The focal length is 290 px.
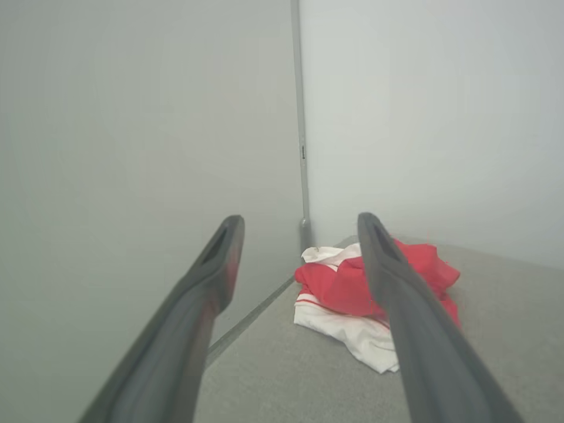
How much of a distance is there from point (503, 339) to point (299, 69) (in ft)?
2.309

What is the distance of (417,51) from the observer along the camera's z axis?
0.553 metres

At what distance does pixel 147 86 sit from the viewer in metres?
0.443

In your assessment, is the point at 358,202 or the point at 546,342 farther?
the point at 358,202

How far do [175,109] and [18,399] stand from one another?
0.454 meters

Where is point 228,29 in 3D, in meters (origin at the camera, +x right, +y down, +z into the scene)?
(-0.101, -0.340, 0.533)

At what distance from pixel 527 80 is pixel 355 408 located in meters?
0.599

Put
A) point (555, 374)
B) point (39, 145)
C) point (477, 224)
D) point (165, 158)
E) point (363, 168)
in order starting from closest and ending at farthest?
point (555, 374) < point (39, 145) < point (165, 158) < point (477, 224) < point (363, 168)

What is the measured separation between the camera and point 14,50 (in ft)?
1.038

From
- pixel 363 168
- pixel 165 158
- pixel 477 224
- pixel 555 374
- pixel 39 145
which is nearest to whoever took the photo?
pixel 555 374

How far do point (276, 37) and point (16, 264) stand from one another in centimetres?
61.3

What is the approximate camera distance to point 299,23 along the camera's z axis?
2.265 ft

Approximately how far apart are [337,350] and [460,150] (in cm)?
49.6

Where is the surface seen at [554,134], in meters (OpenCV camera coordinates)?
(0.500, -0.141, 0.465)

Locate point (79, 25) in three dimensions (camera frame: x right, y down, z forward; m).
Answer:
(-0.246, -0.225, 0.353)

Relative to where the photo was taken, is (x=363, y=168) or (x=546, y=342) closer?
(x=546, y=342)

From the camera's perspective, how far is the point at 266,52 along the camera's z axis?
0.623 metres

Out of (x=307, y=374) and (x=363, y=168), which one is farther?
(x=363, y=168)

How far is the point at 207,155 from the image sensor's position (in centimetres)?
55.7

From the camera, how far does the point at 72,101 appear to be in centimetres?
36.8

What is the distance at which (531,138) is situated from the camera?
488 mm

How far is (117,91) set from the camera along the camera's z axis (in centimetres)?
40.9

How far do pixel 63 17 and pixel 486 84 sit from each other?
668 millimetres
